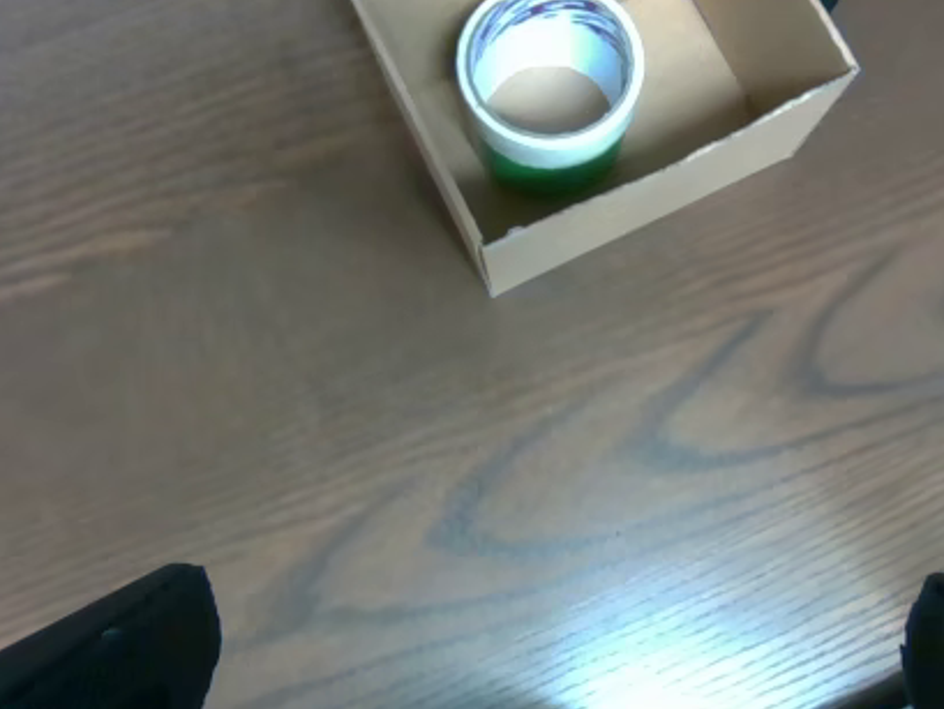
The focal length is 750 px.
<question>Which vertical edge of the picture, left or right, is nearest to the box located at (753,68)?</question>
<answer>right</answer>
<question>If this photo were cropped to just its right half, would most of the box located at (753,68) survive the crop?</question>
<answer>yes</answer>
